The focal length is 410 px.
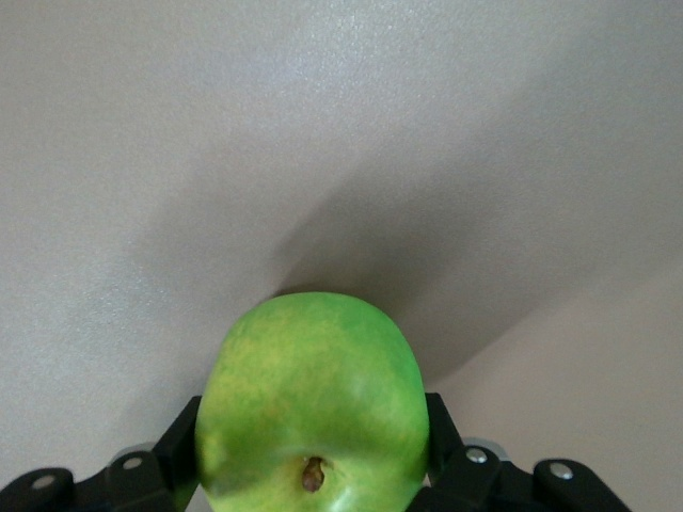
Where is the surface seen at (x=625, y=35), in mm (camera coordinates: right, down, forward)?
(97, -76, 141)

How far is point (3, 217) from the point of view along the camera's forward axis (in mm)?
155

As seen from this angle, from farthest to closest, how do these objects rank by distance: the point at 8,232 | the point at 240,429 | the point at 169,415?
the point at 169,415 → the point at 8,232 → the point at 240,429

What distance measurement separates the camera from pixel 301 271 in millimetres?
163

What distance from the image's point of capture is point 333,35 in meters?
0.139

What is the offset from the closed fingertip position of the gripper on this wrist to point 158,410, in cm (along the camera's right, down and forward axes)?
(-7.1, 0.8, 1.7)

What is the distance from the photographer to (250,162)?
0.151 m

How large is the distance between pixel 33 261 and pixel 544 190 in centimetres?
20.0

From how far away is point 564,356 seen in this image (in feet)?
0.578

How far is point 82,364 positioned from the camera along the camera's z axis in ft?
0.569

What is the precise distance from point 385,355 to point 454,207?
65 millimetres

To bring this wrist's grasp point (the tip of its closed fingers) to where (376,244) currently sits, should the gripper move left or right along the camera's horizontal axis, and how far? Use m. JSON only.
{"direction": "right", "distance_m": 0.023}

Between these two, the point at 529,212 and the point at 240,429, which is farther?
the point at 529,212

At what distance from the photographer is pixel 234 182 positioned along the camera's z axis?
6.02 inches

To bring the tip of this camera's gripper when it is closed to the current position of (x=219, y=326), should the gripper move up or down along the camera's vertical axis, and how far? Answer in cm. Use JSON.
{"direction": "up", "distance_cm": 3.1}

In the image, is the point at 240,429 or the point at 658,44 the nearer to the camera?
the point at 240,429

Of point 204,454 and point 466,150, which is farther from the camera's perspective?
point 466,150

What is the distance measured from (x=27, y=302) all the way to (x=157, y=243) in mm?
61

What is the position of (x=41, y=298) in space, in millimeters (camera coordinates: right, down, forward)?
(-122, 16, 165)

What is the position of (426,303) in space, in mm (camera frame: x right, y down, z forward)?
(33, 19, 168)

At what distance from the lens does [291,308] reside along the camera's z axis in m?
0.135

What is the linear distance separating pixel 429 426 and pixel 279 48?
0.439 ft

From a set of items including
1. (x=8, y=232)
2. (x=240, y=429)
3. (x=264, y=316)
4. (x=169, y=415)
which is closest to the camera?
(x=240, y=429)

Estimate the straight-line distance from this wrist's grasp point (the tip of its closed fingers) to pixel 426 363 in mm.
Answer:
50

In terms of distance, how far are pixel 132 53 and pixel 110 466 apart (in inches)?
5.08

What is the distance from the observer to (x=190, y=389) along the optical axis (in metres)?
0.178

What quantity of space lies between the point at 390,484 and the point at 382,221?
0.089 metres
